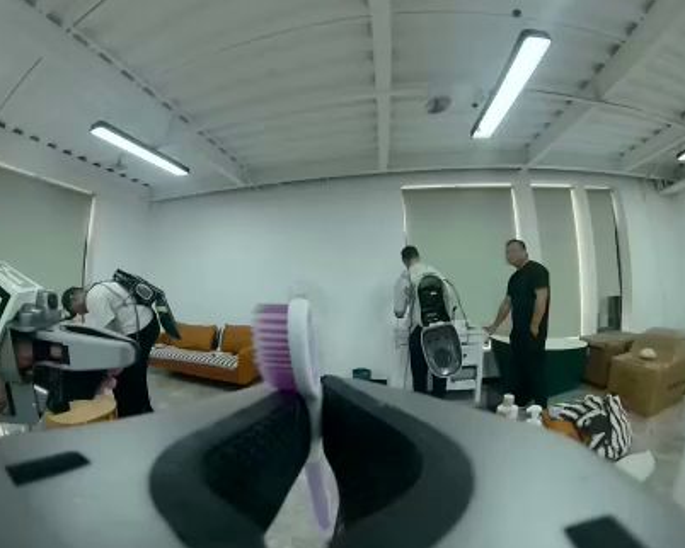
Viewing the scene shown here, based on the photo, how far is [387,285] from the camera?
10.160 feet

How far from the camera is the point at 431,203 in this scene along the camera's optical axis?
10.347ft

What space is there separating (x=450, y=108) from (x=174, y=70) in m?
2.31

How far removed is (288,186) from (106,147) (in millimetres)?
2358

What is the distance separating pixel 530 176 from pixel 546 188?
11.76 inches

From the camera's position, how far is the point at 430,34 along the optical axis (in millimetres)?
1227

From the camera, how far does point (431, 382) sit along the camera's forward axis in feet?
7.84

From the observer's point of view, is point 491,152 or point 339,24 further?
point 491,152

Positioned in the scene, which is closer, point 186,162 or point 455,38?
point 455,38

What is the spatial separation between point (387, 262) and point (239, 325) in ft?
6.81

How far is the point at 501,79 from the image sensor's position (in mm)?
1250

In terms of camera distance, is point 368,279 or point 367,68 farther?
point 368,279

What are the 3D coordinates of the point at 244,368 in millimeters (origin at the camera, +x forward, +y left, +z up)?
(2686, 1079, -1075)

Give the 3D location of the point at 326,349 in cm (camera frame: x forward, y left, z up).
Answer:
(313.0, 19.2, -94.1)

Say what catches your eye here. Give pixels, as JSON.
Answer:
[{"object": "toothbrush", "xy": [282, 341]}]

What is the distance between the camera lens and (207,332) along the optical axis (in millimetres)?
3133

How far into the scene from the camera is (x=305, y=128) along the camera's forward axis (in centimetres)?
230.0

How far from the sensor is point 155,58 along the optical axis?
1.14 m
